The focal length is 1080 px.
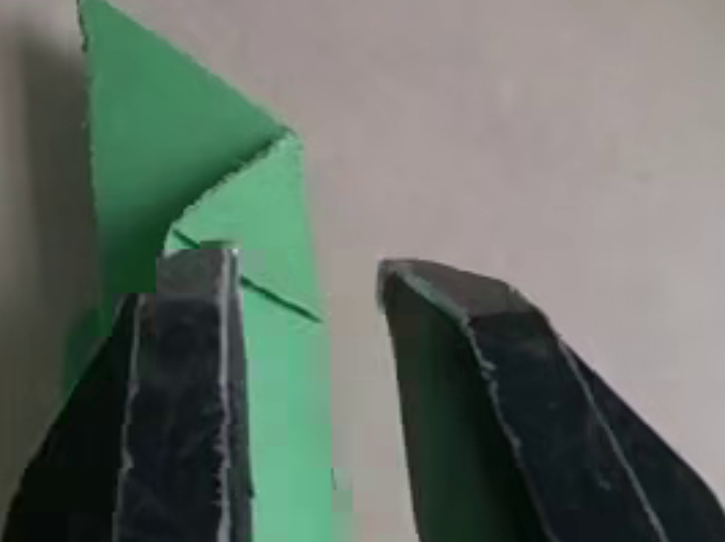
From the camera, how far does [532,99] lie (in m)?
0.22

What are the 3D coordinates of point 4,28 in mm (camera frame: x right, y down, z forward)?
(-67, -45, 193)

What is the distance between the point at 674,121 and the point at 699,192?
1.7 centimetres

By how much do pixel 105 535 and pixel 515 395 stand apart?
0.03 meters

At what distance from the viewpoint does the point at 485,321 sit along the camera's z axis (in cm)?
8.3

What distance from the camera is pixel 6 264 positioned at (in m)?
0.17

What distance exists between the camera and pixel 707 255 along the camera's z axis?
0.700 ft

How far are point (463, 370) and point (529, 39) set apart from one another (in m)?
0.16

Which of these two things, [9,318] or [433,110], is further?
[433,110]

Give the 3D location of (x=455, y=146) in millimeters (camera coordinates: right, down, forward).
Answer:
(18, -24, 211)

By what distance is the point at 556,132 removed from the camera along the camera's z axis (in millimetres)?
218

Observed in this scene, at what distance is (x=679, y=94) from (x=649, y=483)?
0.564 feet

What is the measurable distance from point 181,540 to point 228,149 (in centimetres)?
10.5

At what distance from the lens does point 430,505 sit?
88 mm

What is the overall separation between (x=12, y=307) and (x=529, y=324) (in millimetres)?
113

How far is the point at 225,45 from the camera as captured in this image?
208 mm

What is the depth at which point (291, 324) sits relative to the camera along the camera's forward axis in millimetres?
159

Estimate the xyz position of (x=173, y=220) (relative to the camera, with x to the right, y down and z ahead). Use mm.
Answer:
(-27, -7, 154)

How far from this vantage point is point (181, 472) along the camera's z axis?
0.07 metres
